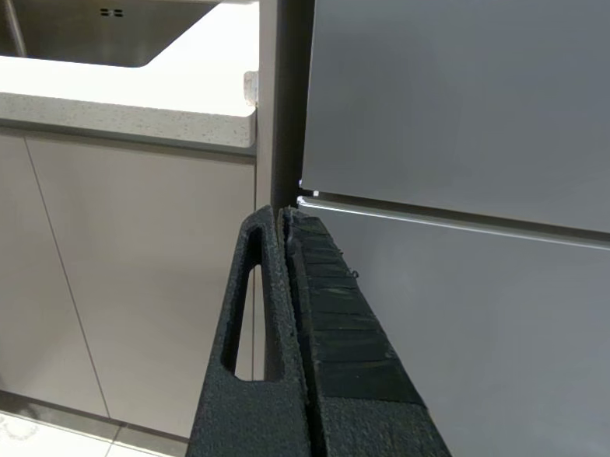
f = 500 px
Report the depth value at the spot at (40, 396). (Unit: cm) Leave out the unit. 99.4
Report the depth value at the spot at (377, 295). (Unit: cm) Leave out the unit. 55.5
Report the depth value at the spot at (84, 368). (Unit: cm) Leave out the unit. 90.1
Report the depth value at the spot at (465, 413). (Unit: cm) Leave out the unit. 63.5
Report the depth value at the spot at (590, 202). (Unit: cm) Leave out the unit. 46.6
